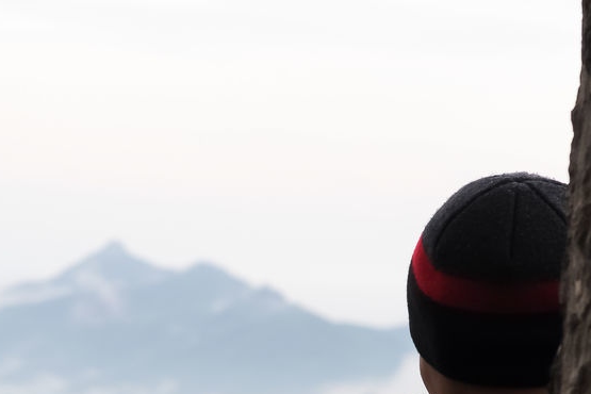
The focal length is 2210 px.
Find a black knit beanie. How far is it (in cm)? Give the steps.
Location: (491, 282)
Endpoints: (474, 380), (510, 174)
Size in the image = √((510 - 474)² + (380 - 174)²) = 209 px
Physical size ≈ 19.8 cm
Distance from the camera = focal length × physical size / size in the image = 2210 × 19.8 / 209 = 209.4 cm
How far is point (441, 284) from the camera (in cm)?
208.5
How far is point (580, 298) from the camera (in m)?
1.92
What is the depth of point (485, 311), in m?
2.07
